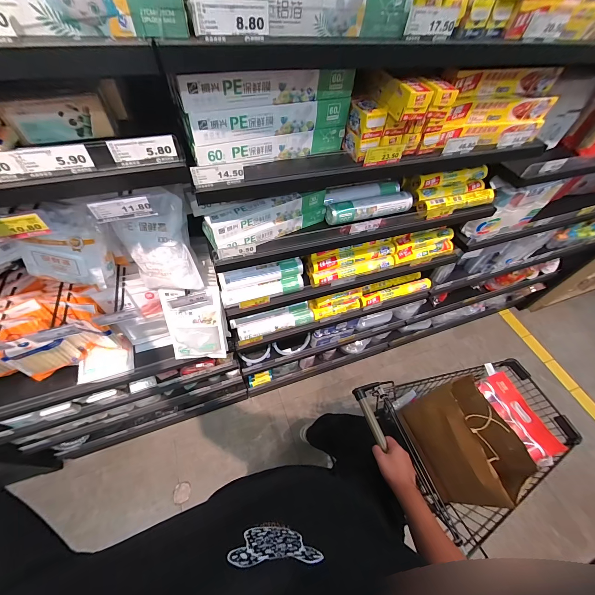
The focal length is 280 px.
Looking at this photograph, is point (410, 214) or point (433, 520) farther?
point (410, 214)

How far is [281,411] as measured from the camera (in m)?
1.596

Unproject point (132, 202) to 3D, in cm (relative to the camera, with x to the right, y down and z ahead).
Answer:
(-28.6, -16.4, 47.6)

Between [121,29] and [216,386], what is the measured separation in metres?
1.234

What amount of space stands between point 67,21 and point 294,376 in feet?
4.959

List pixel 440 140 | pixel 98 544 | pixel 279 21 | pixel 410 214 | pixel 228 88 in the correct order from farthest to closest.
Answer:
pixel 98 544 → pixel 410 214 → pixel 440 140 → pixel 228 88 → pixel 279 21

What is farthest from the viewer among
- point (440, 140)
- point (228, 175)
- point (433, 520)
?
point (440, 140)

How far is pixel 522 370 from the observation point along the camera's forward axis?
112.9 cm

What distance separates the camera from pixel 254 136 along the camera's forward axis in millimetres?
512

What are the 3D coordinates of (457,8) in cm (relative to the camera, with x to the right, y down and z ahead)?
(24.9, -44.8, 42.7)

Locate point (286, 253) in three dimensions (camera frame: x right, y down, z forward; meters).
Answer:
(-0.030, -0.124, 0.771)

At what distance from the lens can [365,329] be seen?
144.8 cm

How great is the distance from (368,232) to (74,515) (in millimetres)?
1859

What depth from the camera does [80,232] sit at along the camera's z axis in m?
0.594

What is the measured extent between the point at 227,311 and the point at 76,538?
144.4cm

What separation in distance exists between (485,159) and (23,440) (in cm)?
194.8

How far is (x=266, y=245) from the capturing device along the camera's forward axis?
29.52 inches

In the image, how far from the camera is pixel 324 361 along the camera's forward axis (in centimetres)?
159.3

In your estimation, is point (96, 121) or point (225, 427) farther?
point (225, 427)

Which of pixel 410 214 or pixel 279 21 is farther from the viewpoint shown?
pixel 410 214

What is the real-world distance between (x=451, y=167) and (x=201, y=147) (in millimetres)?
703

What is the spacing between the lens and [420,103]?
48.5cm

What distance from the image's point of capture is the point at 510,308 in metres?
2.268
